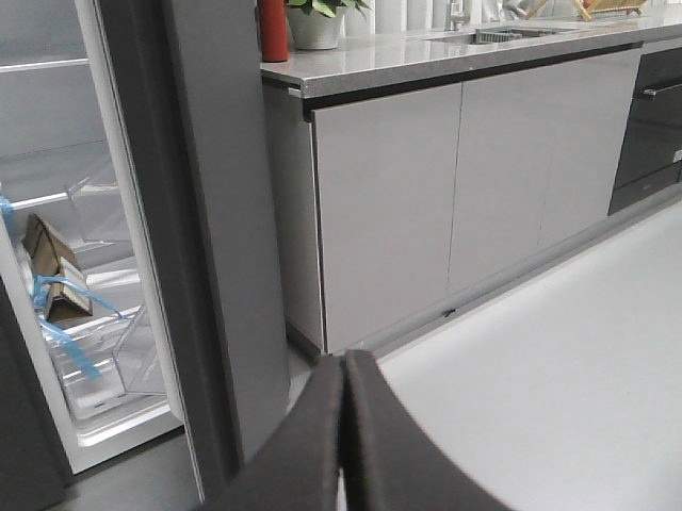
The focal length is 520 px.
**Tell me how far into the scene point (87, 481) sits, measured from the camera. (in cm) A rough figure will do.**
127

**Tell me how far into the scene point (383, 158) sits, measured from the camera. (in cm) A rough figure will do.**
132

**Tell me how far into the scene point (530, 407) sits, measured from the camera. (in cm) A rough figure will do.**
130

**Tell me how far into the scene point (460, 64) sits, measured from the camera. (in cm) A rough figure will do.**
131

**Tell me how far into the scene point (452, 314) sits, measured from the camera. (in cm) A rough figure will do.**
164

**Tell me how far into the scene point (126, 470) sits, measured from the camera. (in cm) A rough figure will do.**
129

